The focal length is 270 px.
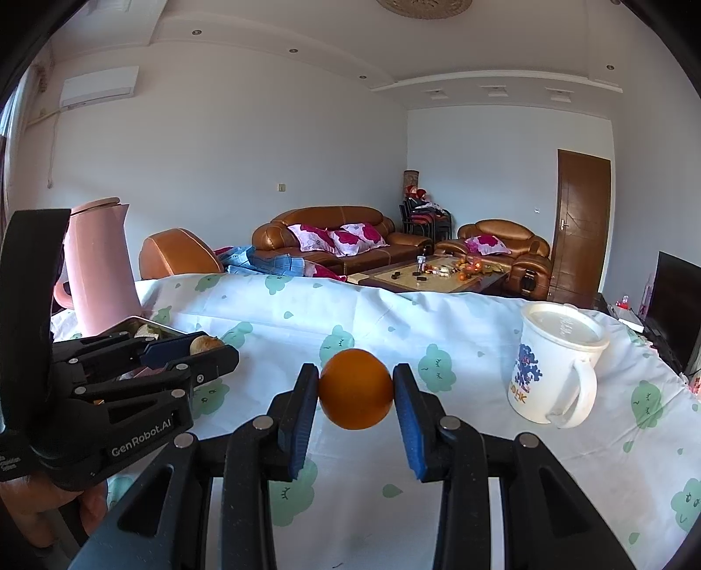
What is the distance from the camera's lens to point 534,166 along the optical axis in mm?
2917

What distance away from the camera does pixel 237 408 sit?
0.225 metres

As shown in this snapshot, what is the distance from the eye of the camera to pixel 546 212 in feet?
9.871

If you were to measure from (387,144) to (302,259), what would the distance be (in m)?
3.256

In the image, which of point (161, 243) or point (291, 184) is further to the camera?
point (291, 184)

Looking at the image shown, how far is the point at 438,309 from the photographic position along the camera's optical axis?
33.1 cm

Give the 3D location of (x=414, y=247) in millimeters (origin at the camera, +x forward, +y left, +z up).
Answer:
(3232, -757, 669)

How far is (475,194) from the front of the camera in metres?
3.645

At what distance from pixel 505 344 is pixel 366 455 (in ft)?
0.706

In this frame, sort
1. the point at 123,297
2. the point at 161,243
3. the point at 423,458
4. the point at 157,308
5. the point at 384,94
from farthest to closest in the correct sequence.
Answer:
the point at 384,94, the point at 161,243, the point at 157,308, the point at 123,297, the point at 423,458

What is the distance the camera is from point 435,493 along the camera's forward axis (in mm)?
147

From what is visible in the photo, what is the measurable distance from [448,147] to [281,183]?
283.3 cm

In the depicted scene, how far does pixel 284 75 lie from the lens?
2.266 m

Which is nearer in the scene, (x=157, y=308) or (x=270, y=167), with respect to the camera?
(x=157, y=308)

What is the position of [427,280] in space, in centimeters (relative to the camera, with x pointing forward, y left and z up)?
(169.3, -47.7, 13.7)

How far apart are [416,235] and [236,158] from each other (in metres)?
2.713

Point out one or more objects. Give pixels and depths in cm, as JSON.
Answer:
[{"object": "orange", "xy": [354, 388], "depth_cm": 11.1}]

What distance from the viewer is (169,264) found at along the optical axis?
110.0 centimetres
